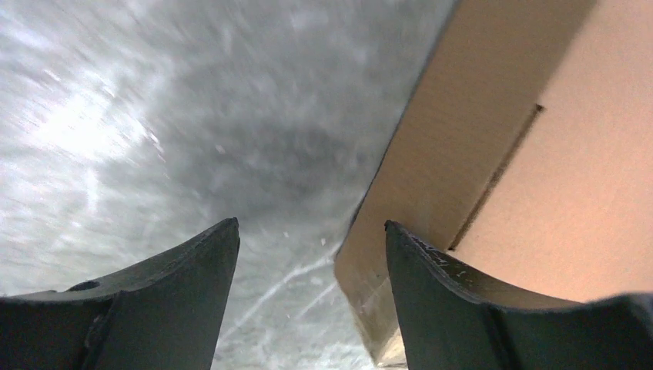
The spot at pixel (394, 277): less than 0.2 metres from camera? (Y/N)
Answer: Y
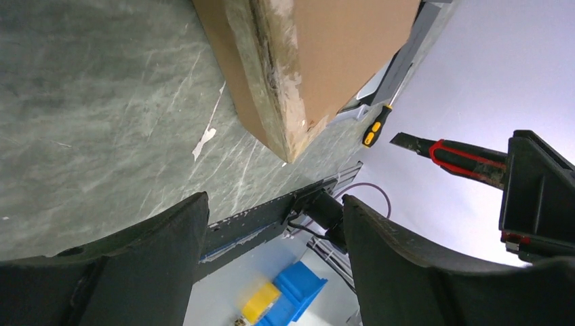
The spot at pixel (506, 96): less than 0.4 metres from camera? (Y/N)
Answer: N
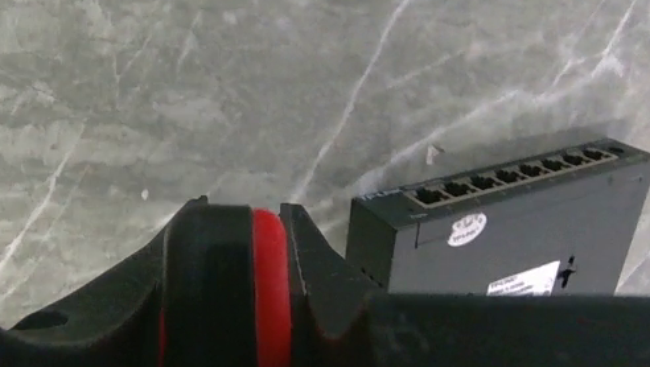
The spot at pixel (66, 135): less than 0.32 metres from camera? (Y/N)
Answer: Y
